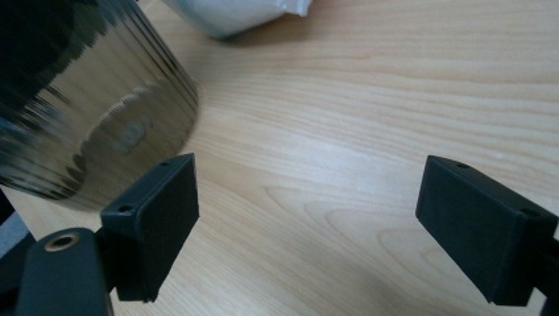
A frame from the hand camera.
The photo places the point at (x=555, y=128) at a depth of 0.141 metres.
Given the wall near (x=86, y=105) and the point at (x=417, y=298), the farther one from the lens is the wall near (x=86, y=105).
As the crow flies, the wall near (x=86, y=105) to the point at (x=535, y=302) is 0.243 metres.
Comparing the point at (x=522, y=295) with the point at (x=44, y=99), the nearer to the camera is the point at (x=522, y=295).
